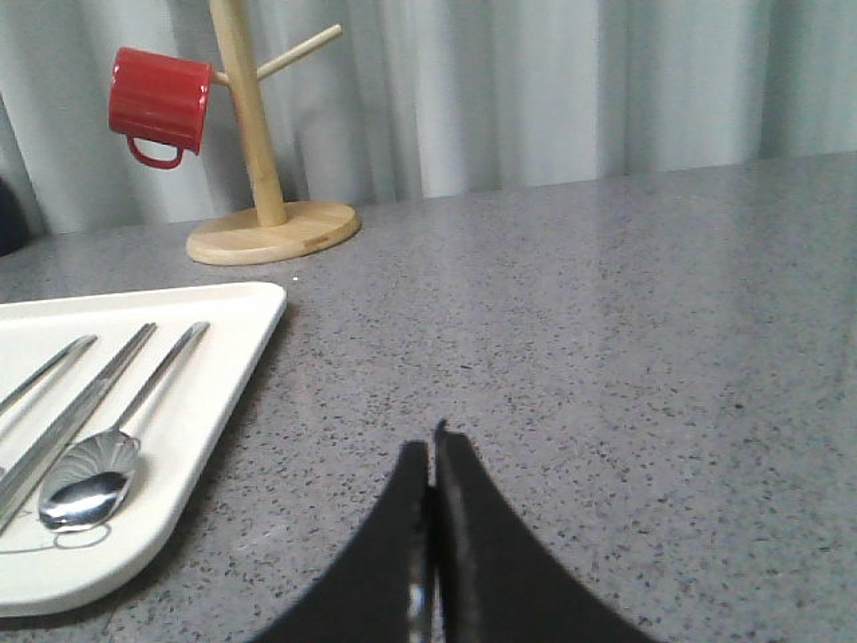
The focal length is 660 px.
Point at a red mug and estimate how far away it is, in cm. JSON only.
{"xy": [160, 102], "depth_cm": 50.0}
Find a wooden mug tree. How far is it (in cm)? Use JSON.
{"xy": [261, 174], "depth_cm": 56.4}
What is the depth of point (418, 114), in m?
0.635
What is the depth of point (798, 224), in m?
0.478
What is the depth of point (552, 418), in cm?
28.8
